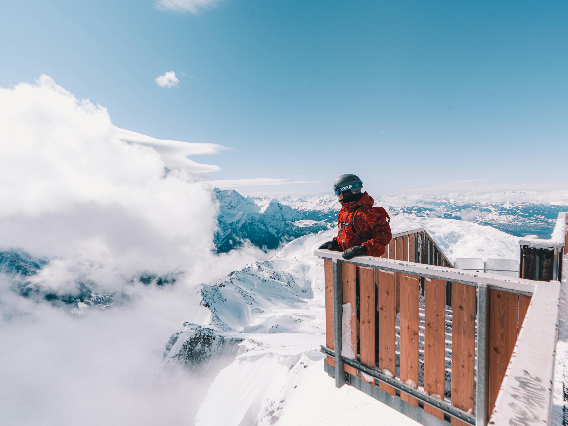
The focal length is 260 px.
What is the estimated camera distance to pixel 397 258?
6021 millimetres

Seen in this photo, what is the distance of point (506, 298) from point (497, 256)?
98862mm

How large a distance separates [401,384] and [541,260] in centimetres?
310

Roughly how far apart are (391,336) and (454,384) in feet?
2.47

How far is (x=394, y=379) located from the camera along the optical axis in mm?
3306

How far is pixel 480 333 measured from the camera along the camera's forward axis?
2447mm

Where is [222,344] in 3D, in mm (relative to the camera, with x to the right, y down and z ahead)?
(-7490, 16350, 31780)

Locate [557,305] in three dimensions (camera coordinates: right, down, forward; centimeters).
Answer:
(193, 66, 177)

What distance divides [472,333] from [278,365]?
1490cm

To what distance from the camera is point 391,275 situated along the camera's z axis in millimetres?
3156

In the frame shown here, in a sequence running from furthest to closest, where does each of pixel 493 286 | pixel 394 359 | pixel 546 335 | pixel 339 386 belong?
pixel 339 386 > pixel 394 359 > pixel 493 286 > pixel 546 335

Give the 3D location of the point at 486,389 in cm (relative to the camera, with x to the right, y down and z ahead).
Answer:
(199, 173, 247)

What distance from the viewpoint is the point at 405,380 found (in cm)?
318

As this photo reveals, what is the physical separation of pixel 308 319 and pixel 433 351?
7448 centimetres

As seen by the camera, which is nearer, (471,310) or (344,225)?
(471,310)

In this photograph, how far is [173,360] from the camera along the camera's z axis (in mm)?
44449

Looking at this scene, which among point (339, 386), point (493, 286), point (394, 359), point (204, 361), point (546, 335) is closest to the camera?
point (546, 335)

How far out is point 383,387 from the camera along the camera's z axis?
3409 mm

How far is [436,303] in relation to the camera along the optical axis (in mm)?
2768

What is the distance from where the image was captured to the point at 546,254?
399cm

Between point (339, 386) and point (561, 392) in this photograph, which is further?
point (339, 386)

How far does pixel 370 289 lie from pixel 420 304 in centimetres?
293

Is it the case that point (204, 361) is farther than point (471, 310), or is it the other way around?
point (204, 361)
